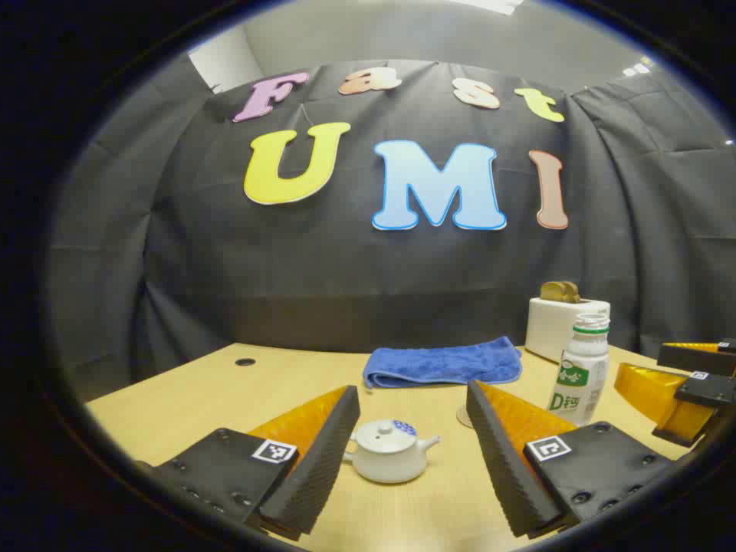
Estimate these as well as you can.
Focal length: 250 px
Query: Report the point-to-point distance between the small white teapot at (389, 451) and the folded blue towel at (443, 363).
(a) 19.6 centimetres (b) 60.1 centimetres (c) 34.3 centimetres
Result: c
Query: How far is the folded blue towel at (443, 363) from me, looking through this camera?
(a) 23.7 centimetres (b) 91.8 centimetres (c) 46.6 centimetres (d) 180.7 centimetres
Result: c
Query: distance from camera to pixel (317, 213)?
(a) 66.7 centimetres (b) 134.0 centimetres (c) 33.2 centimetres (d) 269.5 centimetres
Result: a
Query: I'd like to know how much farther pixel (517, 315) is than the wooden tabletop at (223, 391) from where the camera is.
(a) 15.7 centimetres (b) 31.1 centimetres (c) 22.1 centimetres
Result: c
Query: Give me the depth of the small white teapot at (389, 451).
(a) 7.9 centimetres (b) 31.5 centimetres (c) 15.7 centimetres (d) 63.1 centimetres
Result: c
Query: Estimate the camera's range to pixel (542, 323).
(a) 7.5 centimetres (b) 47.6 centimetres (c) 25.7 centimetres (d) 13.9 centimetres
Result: b
